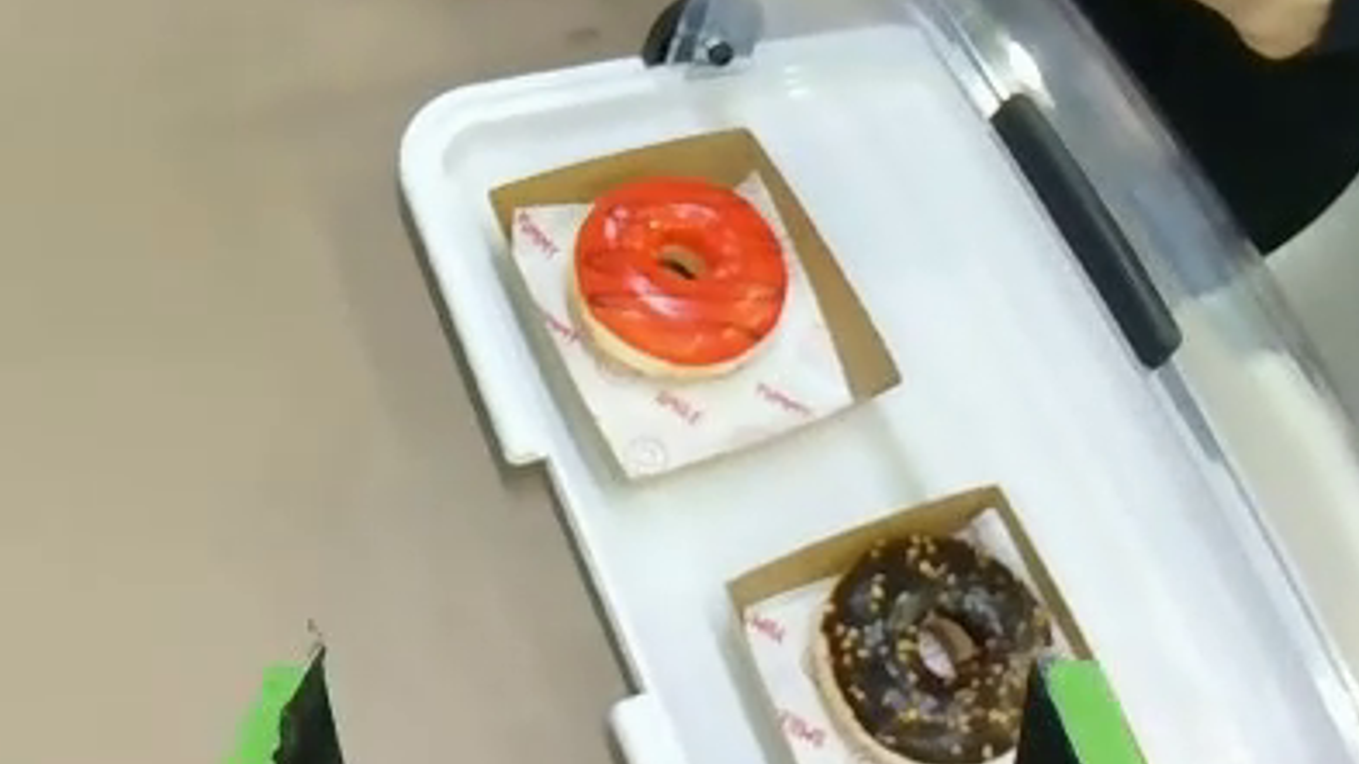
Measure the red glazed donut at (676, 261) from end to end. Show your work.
Physical size ≈ 8.7 cm
Endpoints: (575, 278), (786, 278)
Size in the image = 786 - 575 = 211 px
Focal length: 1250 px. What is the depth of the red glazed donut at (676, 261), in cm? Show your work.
Depth = focal length × physical size / size in the image = 1250 × 8.7 / 211 = 51.5 cm
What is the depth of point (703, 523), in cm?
48.5
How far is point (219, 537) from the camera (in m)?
0.449
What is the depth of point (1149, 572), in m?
0.516
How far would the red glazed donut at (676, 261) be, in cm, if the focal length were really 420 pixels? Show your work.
Depth = focal length × physical size / size in the image = 420 × 8.7 / 211 = 17.3 cm
